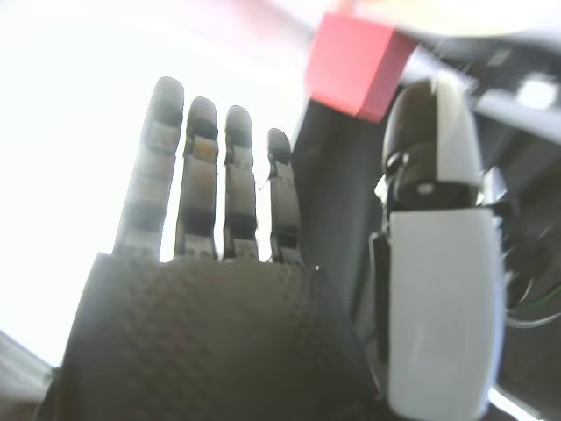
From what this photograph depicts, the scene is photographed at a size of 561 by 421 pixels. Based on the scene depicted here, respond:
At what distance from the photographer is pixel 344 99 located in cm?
38.1
